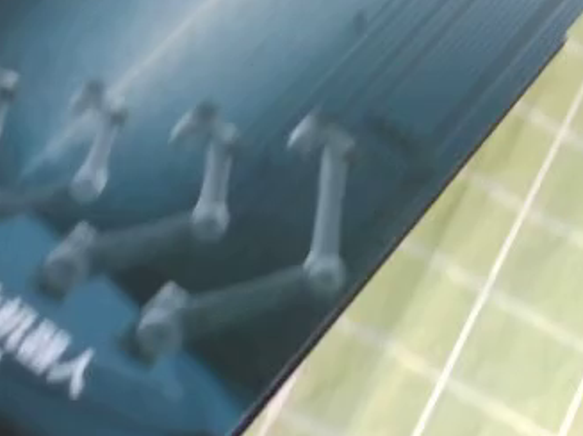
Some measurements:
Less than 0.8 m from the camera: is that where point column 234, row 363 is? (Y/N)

Y.

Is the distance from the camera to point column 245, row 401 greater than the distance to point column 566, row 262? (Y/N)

N.

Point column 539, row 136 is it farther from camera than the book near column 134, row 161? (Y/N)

Y.

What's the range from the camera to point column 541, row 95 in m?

0.44

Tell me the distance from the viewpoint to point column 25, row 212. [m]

0.36

